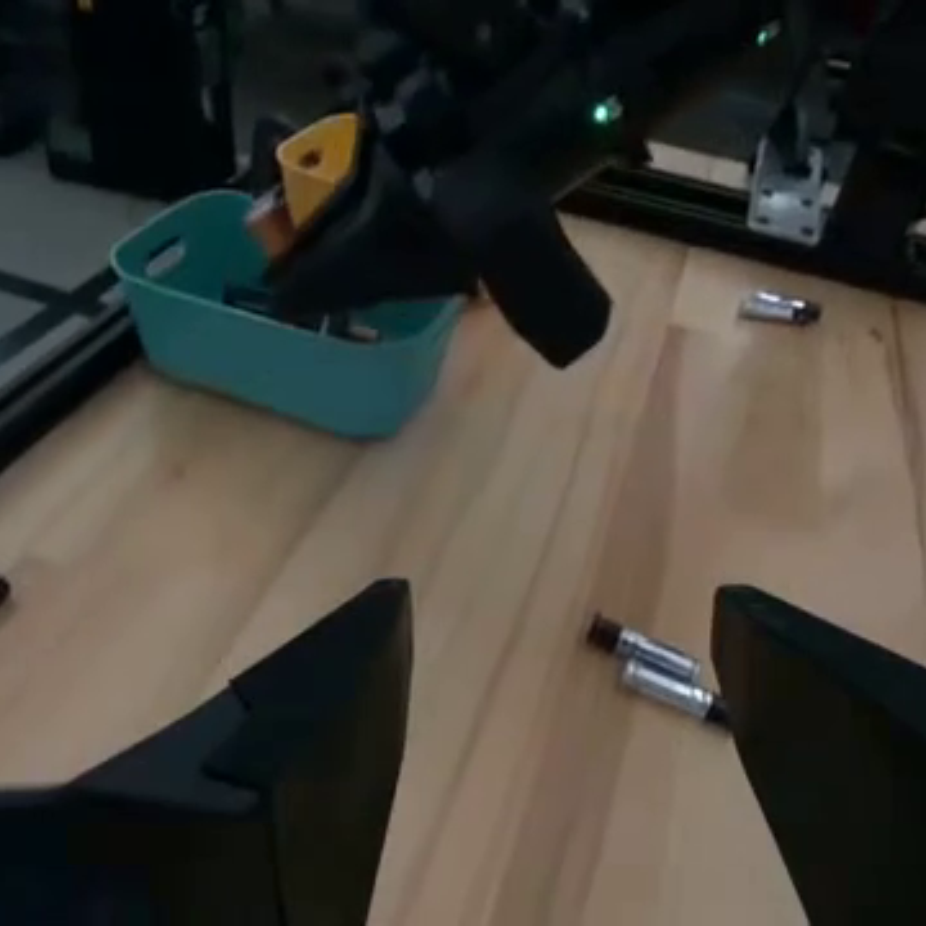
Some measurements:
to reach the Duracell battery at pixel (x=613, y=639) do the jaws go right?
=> Yep.
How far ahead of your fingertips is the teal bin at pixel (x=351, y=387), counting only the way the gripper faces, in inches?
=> 10.1
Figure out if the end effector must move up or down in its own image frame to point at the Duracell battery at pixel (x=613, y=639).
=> down
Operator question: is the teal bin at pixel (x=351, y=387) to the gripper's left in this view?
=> Yep.
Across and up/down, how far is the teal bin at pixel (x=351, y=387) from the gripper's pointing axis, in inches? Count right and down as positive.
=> [-2.7, 1.3]
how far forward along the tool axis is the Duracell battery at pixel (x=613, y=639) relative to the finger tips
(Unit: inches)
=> 7.0
